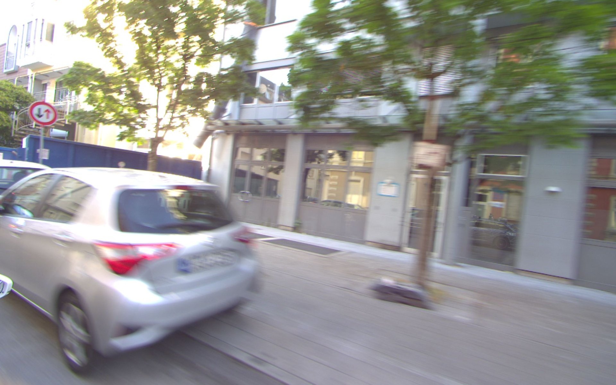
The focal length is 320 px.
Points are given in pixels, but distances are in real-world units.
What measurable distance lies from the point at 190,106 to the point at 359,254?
6094 mm

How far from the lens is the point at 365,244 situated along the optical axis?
33.2 ft

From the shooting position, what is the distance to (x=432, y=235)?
17.2ft

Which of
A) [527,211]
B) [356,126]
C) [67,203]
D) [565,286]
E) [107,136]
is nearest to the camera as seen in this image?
[67,203]

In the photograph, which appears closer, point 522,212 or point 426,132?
point 426,132

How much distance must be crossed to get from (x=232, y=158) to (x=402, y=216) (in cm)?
739

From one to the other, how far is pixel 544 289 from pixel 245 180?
10128 millimetres

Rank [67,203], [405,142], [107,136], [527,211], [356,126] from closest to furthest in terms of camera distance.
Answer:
[67,203] → [356,126] → [527,211] → [405,142] → [107,136]

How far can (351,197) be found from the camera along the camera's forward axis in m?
10.4

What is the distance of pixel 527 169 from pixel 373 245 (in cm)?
450

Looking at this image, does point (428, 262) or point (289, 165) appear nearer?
point (428, 262)

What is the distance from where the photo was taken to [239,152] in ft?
49.6

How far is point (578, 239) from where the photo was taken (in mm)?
7367

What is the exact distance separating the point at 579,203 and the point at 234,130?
1026cm

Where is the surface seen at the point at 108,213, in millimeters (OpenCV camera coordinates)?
(-1541, 91, 2427)

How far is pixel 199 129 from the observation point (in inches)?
615

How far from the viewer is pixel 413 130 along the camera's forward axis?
517cm

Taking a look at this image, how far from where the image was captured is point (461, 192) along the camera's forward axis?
315 inches

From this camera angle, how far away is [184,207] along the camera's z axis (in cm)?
322

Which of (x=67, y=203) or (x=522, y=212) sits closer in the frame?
(x=67, y=203)

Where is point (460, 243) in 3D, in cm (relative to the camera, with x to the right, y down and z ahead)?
(417, 114, 873)

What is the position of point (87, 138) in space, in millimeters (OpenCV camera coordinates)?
(-13602, -3694, 19367)

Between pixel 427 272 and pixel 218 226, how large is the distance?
371 cm
